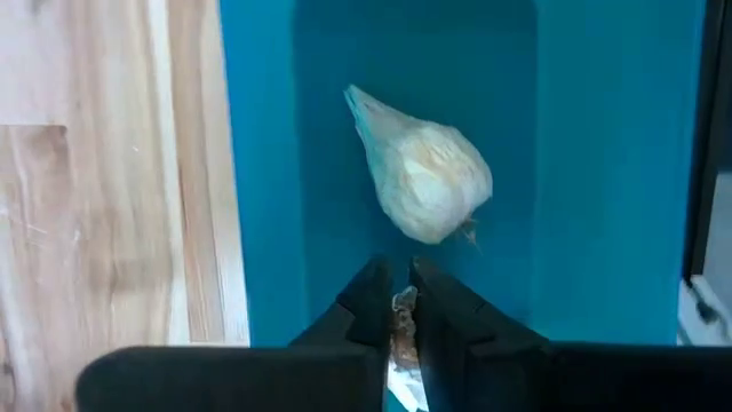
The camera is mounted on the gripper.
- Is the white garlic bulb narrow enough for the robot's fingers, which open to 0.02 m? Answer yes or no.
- No
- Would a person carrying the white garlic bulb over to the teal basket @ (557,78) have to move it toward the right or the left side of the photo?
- Right
